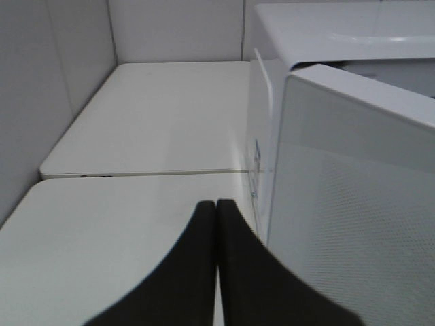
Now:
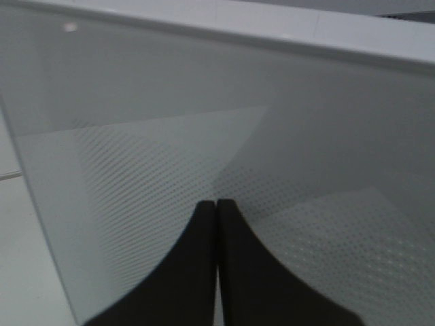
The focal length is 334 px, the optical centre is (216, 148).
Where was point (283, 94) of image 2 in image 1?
out of view
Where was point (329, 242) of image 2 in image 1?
out of view
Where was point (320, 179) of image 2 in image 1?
out of view
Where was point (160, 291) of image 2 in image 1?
on the gripper
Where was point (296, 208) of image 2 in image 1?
out of view
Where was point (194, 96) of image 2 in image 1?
out of view
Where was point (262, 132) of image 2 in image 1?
out of view
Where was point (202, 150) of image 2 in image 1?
out of view
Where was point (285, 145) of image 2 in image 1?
out of view
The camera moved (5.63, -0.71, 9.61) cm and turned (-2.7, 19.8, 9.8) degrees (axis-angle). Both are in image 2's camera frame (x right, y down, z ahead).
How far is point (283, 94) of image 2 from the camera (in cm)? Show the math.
In image 1: out of view, so can't triangulate
Depth: about 9.8 cm
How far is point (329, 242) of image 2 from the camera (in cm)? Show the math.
In image 1: out of view, so can't triangulate
Depth: about 11.2 cm
